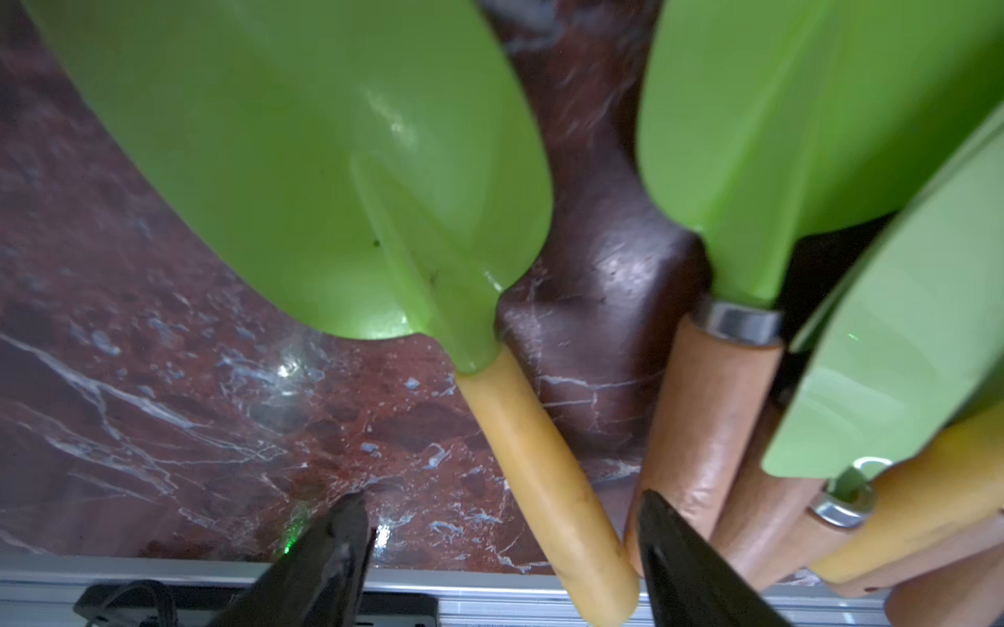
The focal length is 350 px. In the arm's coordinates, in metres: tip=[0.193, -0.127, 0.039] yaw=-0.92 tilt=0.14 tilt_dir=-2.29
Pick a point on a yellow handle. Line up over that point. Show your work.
Yellow handle: pixel (543, 472)
Where the gripper would land: (499, 475)
Offset right in the image ≈ 0.012 m
Offset up in the image ≈ 0.003 m
Image right, in the arm's axes = (cos(yaw), sin(yaw)) = (cos(-0.92), sin(-0.92)) = (0.606, -0.796)
Image up, in the arm's axes = (-sin(yaw), cos(yaw)) = (0.796, 0.606)
Move = offset right × image right + offset up × image up = 0.012 × (0.606, -0.796) + 0.003 × (0.796, 0.606) = (0.010, -0.008) m
Goal = tip + move = (0.193, -0.127) + (0.010, -0.008) = (0.203, -0.135) m
Length of the move = √(0.010² + (-0.008)²) = 0.013 m
Lined up before the move (within 0.02 m)? 0.013 < 0.02, so yes
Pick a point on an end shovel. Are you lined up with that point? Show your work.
End shovel: pixel (336, 163)
Where the gripper would land: (499, 475)
Offset right in the image ≈ -0.033 m
Offset up in the image ≈ 0.078 m
Image right, in the arm's axes = (cos(yaw), sin(yaw)) = (cos(-0.92), sin(-0.92)) = (0.606, -0.796)
Image up, in the arm's axes = (-sin(yaw), cos(yaw)) = (0.796, 0.606)
Move = offset right × image right + offset up × image up = -0.033 × (0.606, -0.796) + 0.078 × (0.796, 0.606) = (0.042, 0.074) m
Goal = tip + move = (0.193, -0.127) + (0.042, 0.074) = (0.235, -0.053) m
Length of the move = √(0.042² + 0.074²) = 0.085 m
Lined up (within 0.02 m)? 0.085 ≥ 0.02, so no
